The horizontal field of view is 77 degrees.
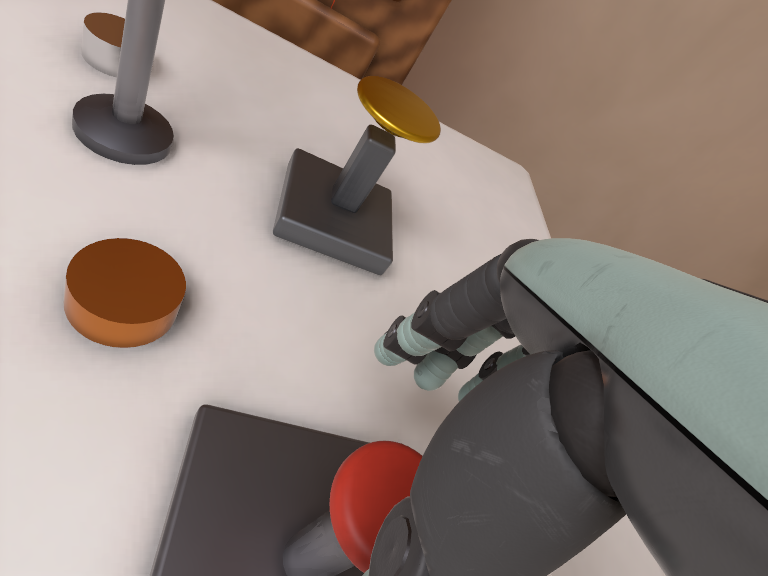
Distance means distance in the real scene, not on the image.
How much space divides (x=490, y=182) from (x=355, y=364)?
1.022ft

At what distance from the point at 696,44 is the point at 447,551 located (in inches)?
51.73

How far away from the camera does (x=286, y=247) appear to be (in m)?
0.308

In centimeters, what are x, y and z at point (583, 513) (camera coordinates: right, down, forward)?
(2.9, 3.3, 7.1)

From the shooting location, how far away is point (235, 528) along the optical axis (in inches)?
7.35

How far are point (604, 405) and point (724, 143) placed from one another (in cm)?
148.7

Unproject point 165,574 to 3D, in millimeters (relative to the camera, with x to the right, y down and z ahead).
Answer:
(-75, 99, 167)

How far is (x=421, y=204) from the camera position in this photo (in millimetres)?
420

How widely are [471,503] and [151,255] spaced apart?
0.672 ft

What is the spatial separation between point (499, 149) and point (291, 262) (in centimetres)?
106.6

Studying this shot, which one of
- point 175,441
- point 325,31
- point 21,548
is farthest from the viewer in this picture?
point 325,31

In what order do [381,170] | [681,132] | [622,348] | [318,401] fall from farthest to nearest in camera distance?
[681,132], [381,170], [318,401], [622,348]

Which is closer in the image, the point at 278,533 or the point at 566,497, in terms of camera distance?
the point at 566,497

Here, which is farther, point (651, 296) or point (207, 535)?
point (207, 535)

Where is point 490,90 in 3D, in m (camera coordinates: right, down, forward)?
(0.248, -0.460, 1.132)

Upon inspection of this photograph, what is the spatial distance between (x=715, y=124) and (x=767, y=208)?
384mm

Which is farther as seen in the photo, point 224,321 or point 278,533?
point 224,321

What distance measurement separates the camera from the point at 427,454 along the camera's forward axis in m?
0.088

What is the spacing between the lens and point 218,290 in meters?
0.263

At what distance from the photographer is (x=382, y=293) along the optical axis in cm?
32.7

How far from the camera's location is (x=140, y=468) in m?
0.194

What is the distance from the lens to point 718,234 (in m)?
1.465

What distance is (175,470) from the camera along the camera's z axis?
20.0cm
